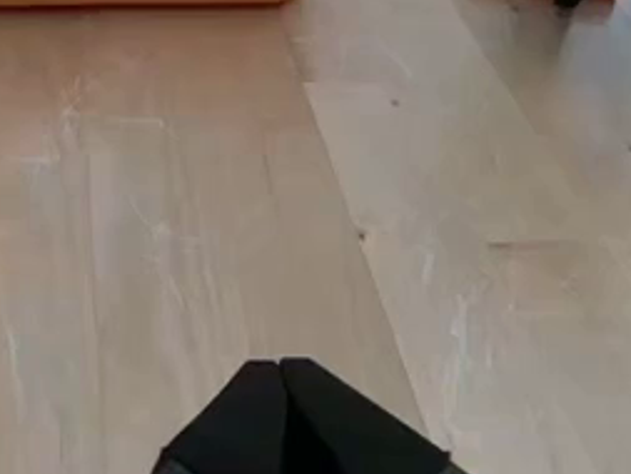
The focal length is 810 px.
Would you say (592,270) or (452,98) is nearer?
(592,270)

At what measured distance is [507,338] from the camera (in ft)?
0.89

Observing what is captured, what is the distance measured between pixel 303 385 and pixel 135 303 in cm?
16.5

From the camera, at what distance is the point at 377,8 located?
40.3 centimetres

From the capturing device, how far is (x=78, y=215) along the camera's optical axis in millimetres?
272

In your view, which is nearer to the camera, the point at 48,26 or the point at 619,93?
the point at 48,26

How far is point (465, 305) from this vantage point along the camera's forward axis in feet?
0.91

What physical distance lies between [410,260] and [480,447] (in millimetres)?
72

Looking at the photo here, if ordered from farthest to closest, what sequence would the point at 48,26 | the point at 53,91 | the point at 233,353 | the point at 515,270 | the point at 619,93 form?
the point at 619,93 → the point at 48,26 → the point at 53,91 → the point at 515,270 → the point at 233,353

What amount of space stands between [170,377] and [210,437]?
0.16 metres

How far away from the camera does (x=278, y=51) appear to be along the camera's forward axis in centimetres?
36.3

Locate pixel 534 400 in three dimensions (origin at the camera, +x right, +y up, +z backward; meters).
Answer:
(0.065, -0.050, -0.254)

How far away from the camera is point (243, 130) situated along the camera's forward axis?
1.048ft

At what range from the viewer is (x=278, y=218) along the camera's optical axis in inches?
11.38

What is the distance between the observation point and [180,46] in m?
0.35

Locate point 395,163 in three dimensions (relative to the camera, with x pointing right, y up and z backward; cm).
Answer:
(3.0, 2.8, -32.2)

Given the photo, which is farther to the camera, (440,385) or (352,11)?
(352,11)

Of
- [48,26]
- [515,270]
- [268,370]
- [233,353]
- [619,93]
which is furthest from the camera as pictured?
[619,93]

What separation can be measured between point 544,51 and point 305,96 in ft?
0.42

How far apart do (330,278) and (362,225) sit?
3.0 centimetres

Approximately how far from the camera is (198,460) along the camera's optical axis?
0.238 feet

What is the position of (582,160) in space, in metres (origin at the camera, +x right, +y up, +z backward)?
(0.106, 0.031, -0.344)

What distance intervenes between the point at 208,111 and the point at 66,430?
15.3cm
